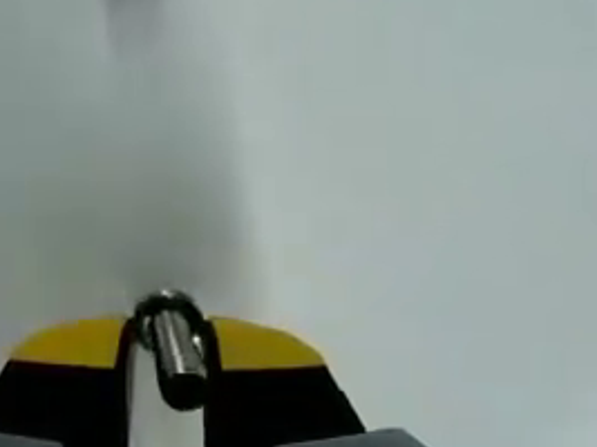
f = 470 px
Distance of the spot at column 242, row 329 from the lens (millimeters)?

The z-distance from the camera to the spot at column 242, row 329 is 105mm.

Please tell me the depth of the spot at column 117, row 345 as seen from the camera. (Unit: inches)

In this image, the depth of the spot at column 117, row 345 is roughly 3.6in.

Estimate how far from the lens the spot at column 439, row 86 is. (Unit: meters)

From where the picture was taken, the spot at column 439, row 86 is about 0.167m away.

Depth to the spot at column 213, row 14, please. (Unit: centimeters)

The distance from the camera to the spot at column 213, row 14 is 13.9cm.

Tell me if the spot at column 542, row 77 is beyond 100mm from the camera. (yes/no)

Yes

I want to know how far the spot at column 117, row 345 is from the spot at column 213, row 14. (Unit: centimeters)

The distance separating the spot at column 117, row 345 and the spot at column 213, row 14 is roughly 10.4cm.

